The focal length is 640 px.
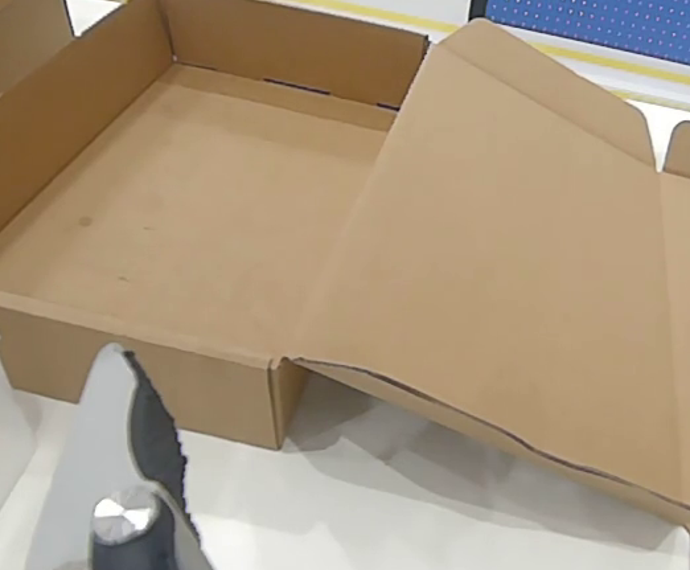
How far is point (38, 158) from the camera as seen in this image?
431 millimetres

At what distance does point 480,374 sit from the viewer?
0.940 feet

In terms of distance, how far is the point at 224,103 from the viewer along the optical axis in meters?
0.517

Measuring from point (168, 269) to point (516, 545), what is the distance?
0.248 m

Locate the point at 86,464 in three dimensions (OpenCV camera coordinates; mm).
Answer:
(-37, 26, 97)

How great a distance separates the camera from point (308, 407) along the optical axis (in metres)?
0.328

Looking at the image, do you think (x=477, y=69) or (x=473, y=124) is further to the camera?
(x=477, y=69)

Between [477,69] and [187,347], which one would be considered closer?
[187,347]

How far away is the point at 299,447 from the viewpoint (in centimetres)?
31.2

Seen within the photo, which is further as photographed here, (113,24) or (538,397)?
(113,24)

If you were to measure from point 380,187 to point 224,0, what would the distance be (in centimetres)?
25.2

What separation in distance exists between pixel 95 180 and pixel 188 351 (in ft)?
0.721

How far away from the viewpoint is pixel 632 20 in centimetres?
221.7

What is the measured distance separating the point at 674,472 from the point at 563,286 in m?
0.117

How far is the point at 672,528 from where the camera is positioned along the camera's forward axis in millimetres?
276

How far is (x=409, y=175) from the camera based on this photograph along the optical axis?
36.2 cm

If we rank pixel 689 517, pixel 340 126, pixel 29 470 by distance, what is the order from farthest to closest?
1. pixel 340 126
2. pixel 29 470
3. pixel 689 517

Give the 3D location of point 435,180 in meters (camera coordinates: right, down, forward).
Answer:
(0.053, -0.060, 0.367)

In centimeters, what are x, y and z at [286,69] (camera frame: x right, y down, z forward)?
(-4.5, -17.2, 53.1)

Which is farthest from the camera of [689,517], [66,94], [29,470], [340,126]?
[340,126]

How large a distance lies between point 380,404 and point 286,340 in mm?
64

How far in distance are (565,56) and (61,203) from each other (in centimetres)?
234.8

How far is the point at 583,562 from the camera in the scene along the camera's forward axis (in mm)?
267
